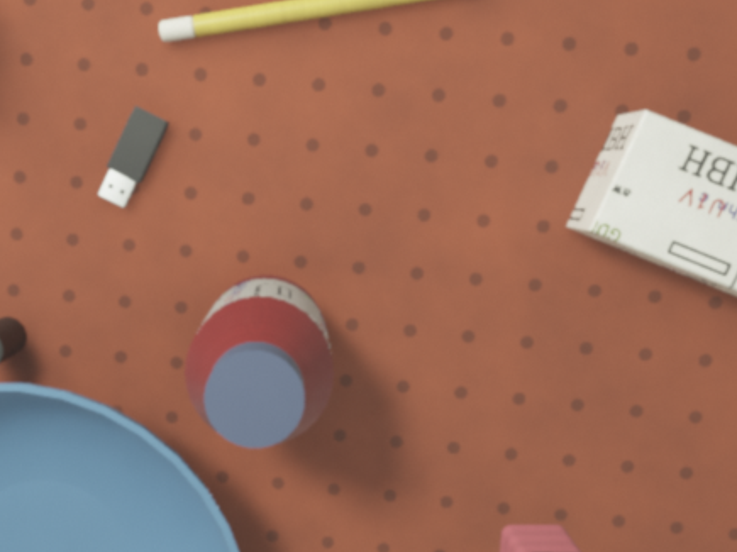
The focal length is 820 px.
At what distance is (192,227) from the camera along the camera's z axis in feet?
1.113

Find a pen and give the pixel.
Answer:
[326,5]

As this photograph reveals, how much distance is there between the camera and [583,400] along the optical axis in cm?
36.3

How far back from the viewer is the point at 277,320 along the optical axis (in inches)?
10.41

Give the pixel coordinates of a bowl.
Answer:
(51,539)

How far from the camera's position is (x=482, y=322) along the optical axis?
0.355 meters

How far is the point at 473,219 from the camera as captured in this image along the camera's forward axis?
1.147ft

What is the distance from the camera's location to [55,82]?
1.073ft

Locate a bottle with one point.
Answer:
[261, 363]

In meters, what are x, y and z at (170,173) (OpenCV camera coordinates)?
(-0.083, -0.043, 0.336)

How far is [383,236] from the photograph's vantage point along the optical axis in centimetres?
34.7

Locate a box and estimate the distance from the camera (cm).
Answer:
[712,210], 32.9 cm

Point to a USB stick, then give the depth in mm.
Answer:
[132, 154], 326 mm

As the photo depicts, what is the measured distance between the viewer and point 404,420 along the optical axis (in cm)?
35.7
